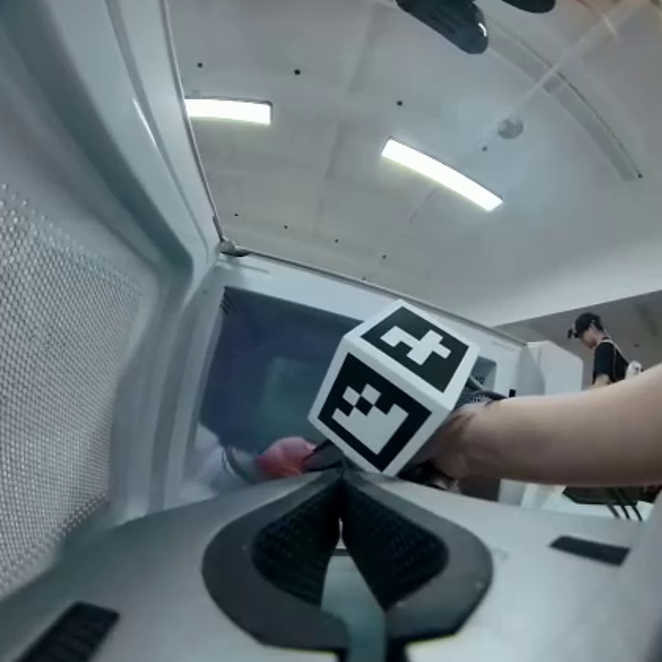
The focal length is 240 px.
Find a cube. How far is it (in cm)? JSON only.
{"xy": [396, 388], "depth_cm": 10.9}
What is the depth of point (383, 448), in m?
0.121
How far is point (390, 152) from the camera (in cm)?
163.3
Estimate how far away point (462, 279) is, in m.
4.093
